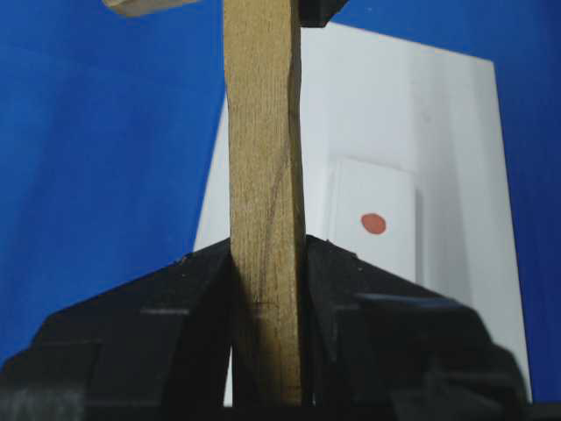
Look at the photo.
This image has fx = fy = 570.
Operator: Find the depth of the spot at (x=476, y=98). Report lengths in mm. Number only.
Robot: 471
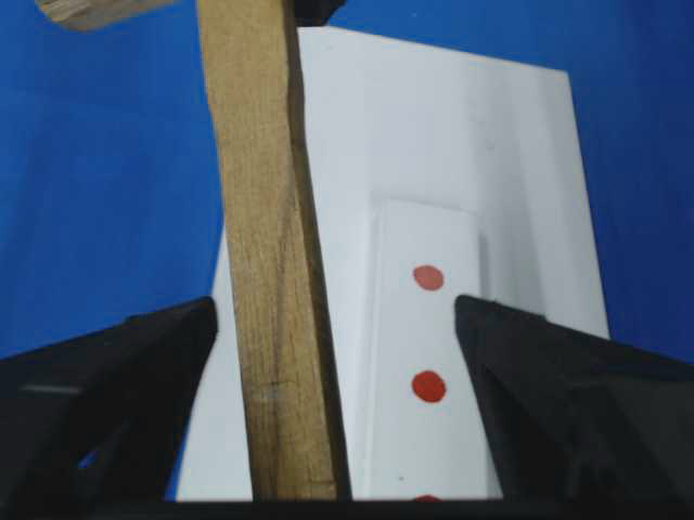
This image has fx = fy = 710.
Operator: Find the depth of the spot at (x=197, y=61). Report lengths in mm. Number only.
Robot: 445
